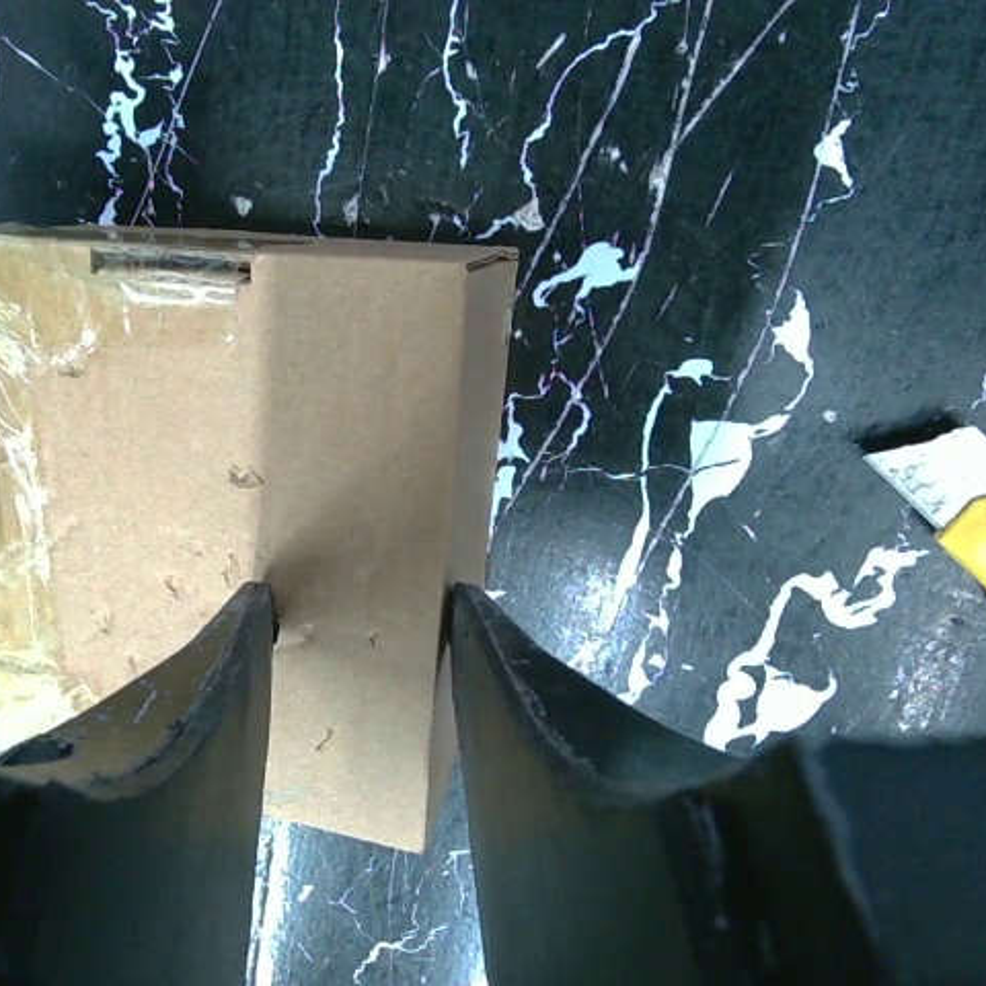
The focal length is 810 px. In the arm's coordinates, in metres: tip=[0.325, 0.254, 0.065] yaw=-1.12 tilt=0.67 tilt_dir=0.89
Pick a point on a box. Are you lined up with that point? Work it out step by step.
Box: at (185, 415)
Where the gripper would land if lowered vertically: (368, 606)
Error right in the picture ~ -0.031 m
Error up in the picture ~ 0.035 m
Picture right, in the arm's axes = (cos(yaw), sin(yaw)) = (cos(-1.12), sin(-1.12)) = (0.436, -0.900)
Picture up, in the arm's axes = (-sin(yaw), cos(yaw)) = (0.900, 0.436)
Move = error right * picture right + error up * picture up = -0.031 * (0.436, -0.900) + 0.035 * (0.900, 0.436) = (0.018, 0.043) m
New position = tip + move = (0.325, 0.254) + (0.018, 0.043) = (0.343, 0.297) m
Length of the move = sqrt(0.018**2 + 0.043**2) = 0.047 m
Lined up (within 0.02 m)? 0.047 >= 0.02, so no
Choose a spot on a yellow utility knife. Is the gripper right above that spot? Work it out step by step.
Yellow utility knife: at (956, 477)
Where the gripper would land if lowered vertically: (368, 606)
Error right in the picture ~ 0.104 m
Error up in the picture ~ 0.021 m
Picture right, in the arm's axes = (cos(yaw), sin(yaw)) = (cos(-1.12), sin(-1.12)) = (0.436, -0.900)
Picture up, in the arm's axes = (-sin(yaw), cos(yaw)) = (0.900, 0.436)
Move = error right * picture right + error up * picture up = 0.104 * (0.436, -0.900) + 0.021 * (0.900, 0.436) = (0.064, -0.084) m
New position = tip + move = (0.325, 0.254) + (0.064, -0.084) = (0.389, 0.170) m
Length of the move = sqrt(0.064**2 + (-0.084)**2) = 0.106 m
Lined up (within 0.02 m)? 0.106 >= 0.02, so no
